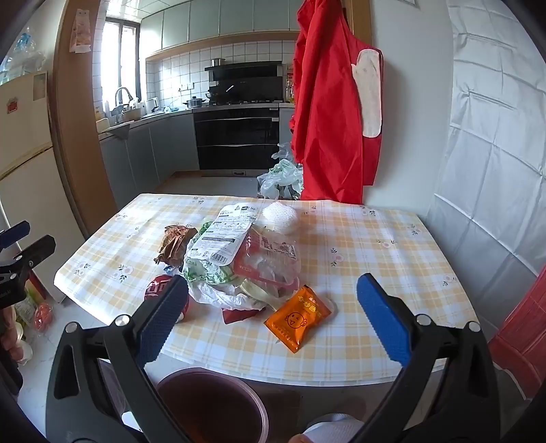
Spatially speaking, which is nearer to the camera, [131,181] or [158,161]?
[131,181]

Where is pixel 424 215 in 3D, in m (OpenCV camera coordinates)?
(0.626, -0.013, 0.711)

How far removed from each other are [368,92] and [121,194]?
5.890 feet

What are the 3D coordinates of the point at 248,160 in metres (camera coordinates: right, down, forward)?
(-0.261, -0.615, 2.163)

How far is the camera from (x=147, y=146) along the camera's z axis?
167.6 cm

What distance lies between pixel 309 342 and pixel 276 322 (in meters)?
0.07

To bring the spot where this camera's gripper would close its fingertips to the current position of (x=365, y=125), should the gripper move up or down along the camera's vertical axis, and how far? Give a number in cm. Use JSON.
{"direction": "up", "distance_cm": 32.0}

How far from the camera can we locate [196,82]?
2.17 metres

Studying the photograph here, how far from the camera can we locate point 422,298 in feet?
1.23

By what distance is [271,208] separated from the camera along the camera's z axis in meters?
0.64

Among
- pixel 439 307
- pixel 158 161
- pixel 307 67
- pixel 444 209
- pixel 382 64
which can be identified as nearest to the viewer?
pixel 439 307

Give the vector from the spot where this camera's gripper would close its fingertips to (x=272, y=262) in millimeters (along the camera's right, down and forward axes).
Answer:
(-4, 49, 274)

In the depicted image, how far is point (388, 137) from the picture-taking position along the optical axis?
58.9 cm

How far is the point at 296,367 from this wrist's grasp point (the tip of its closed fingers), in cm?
26.7

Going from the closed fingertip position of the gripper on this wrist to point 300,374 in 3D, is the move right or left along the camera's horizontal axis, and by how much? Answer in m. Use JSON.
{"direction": "right", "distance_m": 0.042}

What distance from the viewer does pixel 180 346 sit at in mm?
307

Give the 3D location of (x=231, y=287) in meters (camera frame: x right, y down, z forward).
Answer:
(-0.075, 0.123, 0.358)

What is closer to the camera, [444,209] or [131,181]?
[444,209]

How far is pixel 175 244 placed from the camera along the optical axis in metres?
0.43

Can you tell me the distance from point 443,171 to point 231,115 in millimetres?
1891

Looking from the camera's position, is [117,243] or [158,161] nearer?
[117,243]

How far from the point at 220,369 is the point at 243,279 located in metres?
0.17

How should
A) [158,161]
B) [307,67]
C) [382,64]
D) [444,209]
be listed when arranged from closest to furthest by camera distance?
1. [382,64]
2. [307,67]
3. [444,209]
4. [158,161]

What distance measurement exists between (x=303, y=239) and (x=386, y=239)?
260 mm

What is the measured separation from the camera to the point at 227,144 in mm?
2082

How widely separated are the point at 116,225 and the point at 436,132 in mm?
1217

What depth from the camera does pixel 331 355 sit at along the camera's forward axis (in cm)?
30.0
